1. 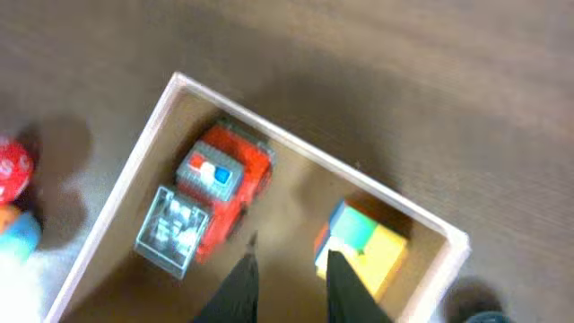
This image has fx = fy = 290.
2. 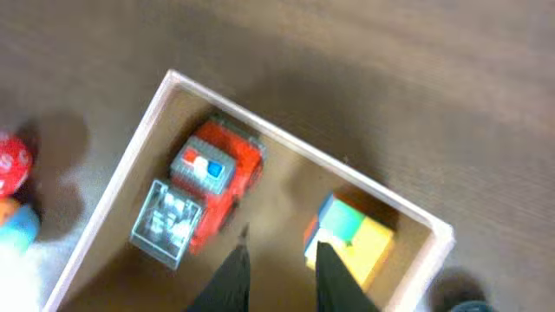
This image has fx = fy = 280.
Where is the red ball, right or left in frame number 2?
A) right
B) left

B

